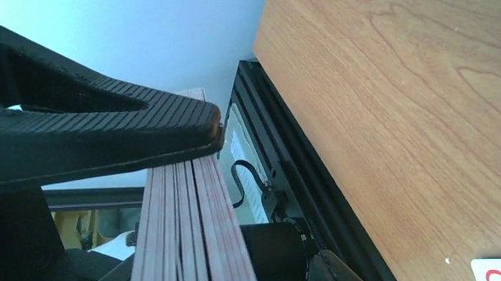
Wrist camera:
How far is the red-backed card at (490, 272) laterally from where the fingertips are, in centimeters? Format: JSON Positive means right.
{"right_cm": 11.8}

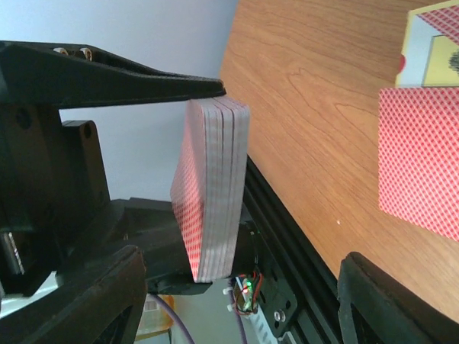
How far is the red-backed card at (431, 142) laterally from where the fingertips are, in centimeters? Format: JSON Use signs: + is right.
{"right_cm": 10.8}

